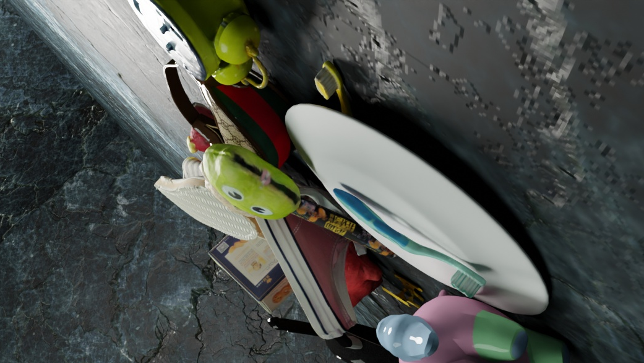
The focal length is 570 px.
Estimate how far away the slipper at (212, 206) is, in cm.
74.9
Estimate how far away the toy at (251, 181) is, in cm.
49.6
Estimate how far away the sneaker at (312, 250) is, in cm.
62.6
